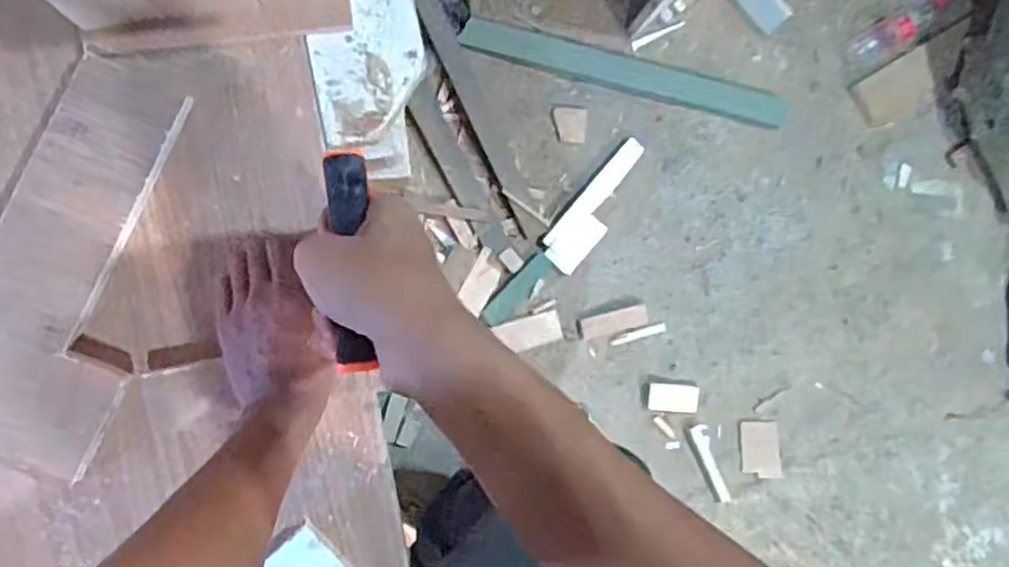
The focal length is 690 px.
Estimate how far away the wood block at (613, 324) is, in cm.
132.4
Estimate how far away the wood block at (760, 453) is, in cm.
131.9
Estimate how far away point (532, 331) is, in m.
1.298
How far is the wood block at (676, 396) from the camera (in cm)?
133.8
